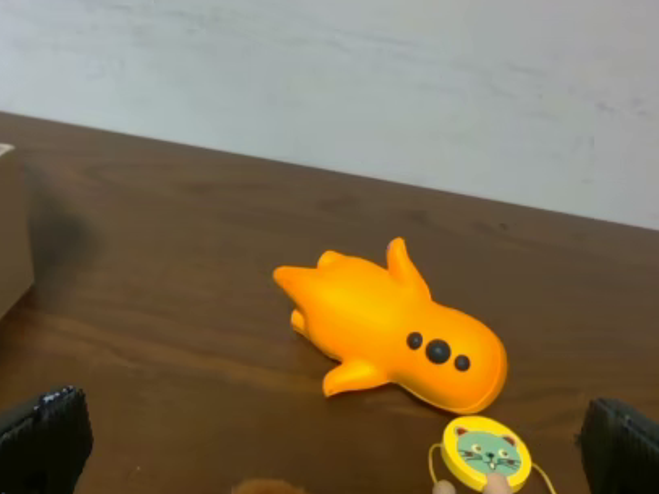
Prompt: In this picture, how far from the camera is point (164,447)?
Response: That's 11 in.

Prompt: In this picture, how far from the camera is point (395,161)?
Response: That's 24 in.

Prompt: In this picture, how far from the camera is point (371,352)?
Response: That's 12 in.

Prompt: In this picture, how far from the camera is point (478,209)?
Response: That's 23 in.

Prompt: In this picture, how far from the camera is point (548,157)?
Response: That's 24 in.

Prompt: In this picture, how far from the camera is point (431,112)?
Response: That's 23 in.

